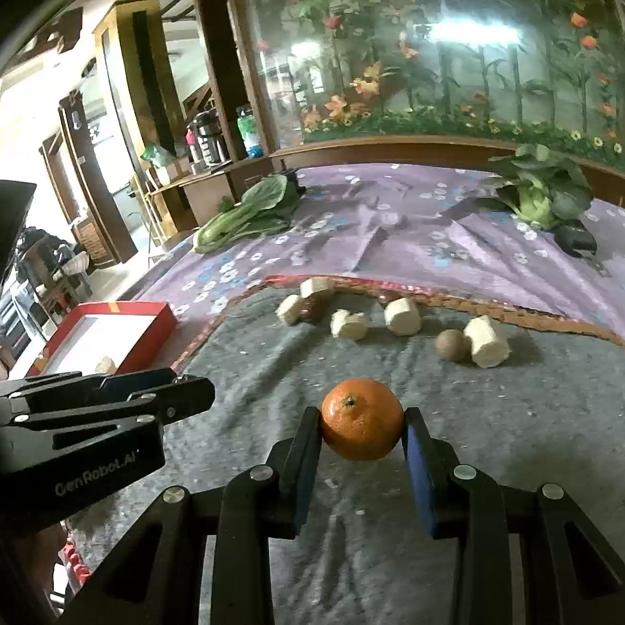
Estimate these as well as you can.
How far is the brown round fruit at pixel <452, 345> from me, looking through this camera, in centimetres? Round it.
The depth is 20cm.
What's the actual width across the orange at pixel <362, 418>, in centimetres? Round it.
About 3cm across.
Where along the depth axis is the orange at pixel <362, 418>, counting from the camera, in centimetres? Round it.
11cm, roughly.
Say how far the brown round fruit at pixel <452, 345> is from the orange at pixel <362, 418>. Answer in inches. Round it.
I get 5in.
